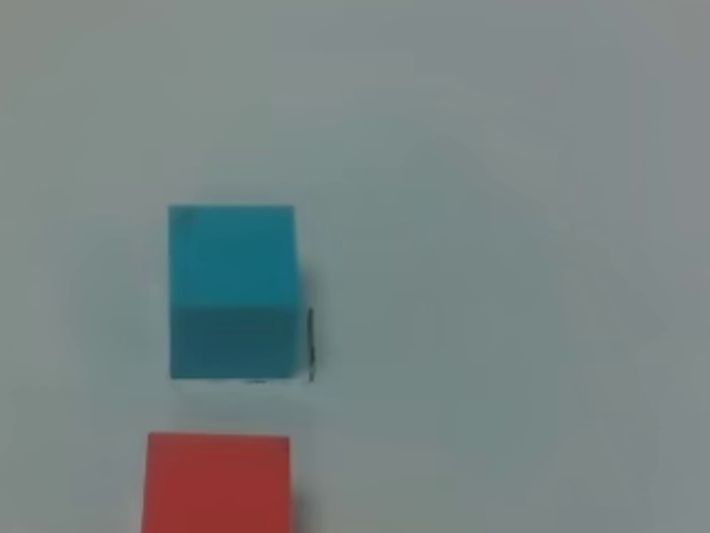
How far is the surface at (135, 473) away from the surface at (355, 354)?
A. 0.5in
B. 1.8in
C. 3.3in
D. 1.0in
C
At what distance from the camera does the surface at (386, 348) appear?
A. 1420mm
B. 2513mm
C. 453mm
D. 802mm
C
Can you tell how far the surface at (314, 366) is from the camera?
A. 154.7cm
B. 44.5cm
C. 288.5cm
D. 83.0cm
B
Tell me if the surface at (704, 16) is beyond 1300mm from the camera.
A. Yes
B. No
B
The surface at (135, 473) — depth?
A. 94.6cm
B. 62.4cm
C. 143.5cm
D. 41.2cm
D
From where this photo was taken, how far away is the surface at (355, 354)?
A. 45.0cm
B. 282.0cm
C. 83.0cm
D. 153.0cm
A
